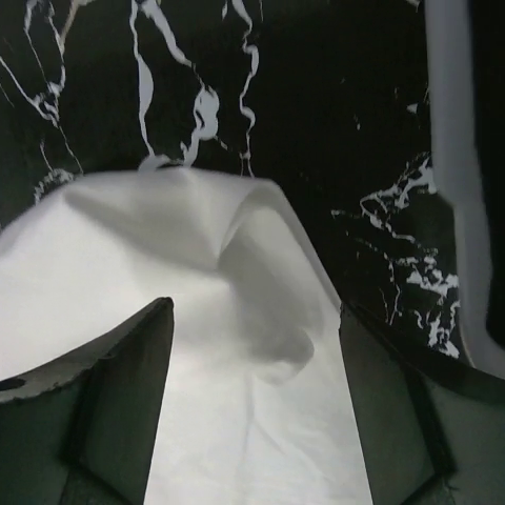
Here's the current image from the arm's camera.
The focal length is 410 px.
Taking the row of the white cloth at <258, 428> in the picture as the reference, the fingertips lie above it.
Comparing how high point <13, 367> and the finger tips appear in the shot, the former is lower.
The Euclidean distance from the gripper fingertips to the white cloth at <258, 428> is 11.1 centimeters.
